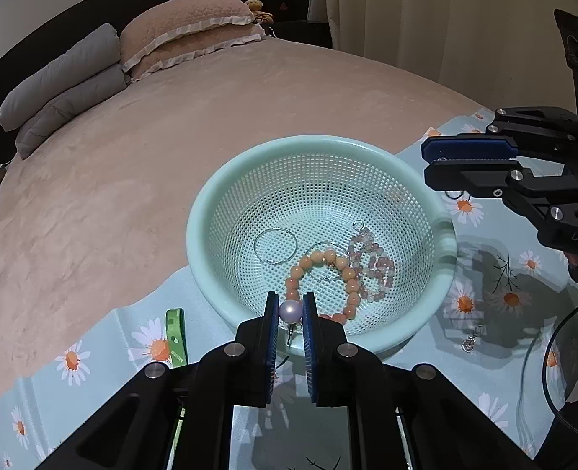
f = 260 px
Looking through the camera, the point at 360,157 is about 24 centimeters away.
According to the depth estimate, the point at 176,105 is 53 centimeters from the camera.
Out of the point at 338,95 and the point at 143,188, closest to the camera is the point at 143,188.
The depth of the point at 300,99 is 47 centimeters.
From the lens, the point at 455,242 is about 17 centimeters away.
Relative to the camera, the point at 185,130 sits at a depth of 43 centimeters.
